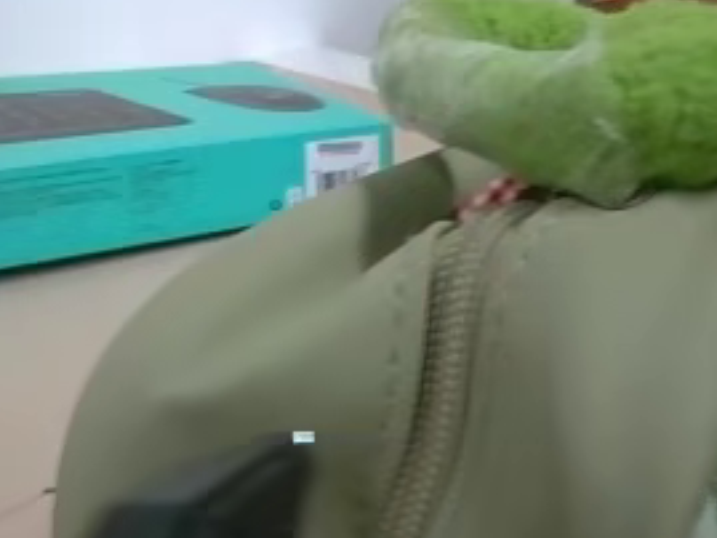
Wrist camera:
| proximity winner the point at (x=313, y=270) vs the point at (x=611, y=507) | the point at (x=611, y=507) |
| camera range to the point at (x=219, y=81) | 63 cm |
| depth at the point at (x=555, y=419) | 10 cm |
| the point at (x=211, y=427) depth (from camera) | 12 cm |
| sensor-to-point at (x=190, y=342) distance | 12 cm |
